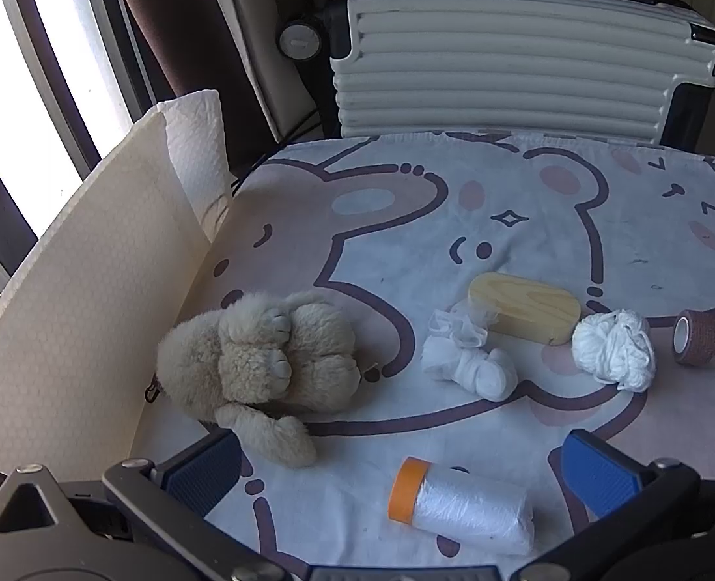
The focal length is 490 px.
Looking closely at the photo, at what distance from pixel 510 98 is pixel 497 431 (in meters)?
0.396

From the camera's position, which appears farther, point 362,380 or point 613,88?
point 613,88

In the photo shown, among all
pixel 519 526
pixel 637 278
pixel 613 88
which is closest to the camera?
pixel 519 526

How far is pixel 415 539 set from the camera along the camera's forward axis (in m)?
0.271

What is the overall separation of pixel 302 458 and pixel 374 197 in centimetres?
28.6

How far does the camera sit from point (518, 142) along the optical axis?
0.523 meters

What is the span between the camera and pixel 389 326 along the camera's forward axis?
384 millimetres

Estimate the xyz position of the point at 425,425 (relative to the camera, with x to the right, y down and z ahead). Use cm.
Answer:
(4.6, 9.3, 32.3)

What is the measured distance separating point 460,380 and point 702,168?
41.5 cm

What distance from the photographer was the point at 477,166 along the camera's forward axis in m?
0.507

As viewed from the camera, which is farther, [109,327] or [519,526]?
[109,327]

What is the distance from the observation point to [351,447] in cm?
32.2

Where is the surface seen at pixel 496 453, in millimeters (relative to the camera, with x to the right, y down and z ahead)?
(91, 108, 300)

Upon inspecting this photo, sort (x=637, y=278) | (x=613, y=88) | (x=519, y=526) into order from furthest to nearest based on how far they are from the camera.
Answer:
(x=613, y=88) > (x=637, y=278) > (x=519, y=526)

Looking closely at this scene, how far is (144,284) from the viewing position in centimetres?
36.7

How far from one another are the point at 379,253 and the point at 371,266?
1.7cm

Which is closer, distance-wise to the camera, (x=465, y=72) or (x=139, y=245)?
(x=139, y=245)

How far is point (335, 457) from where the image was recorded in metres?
0.318

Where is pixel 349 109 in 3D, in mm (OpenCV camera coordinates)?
(-13, -233, 594)

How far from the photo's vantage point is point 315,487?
0.307 meters

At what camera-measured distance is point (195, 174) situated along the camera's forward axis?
0.411m

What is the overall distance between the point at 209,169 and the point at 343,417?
0.822 feet

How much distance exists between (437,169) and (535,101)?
0.152m
